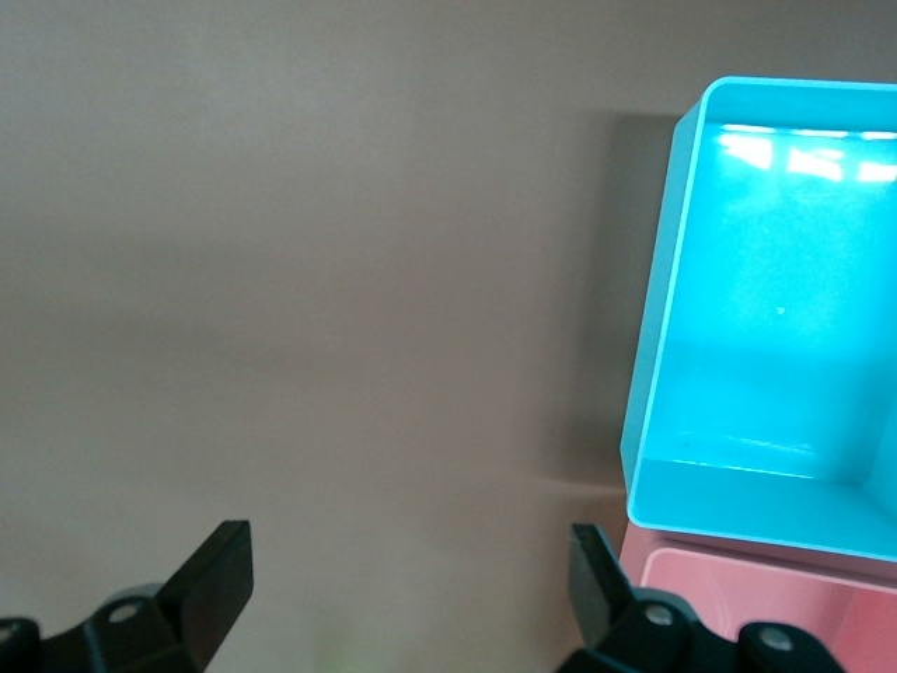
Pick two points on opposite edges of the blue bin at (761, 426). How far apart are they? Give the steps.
Physical span ~ 32.2 cm
Edges: (758, 79), (758, 540)
Apparent span = 540 - 79 = 461 px
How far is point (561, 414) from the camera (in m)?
0.50
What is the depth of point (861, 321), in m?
0.45
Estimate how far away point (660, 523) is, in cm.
40.8
